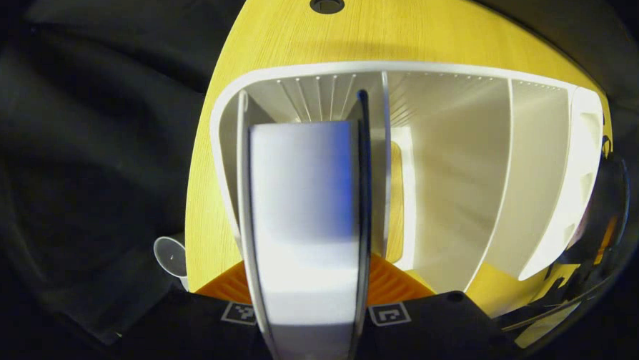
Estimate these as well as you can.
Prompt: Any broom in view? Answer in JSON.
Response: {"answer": false}

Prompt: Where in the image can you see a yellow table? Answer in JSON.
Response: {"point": [374, 28]}

